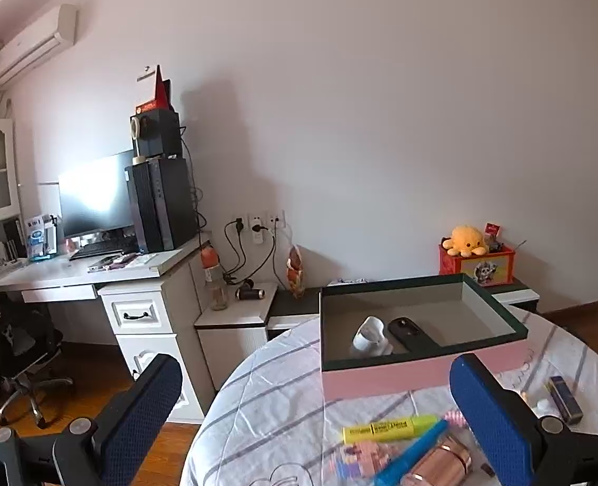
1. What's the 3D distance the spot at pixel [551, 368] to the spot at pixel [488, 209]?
1.28 m
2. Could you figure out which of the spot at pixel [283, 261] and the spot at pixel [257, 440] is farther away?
the spot at pixel [283, 261]
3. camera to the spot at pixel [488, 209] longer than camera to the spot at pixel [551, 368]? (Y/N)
Y
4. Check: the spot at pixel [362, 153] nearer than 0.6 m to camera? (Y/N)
N
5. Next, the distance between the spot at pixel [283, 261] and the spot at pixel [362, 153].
0.62 m
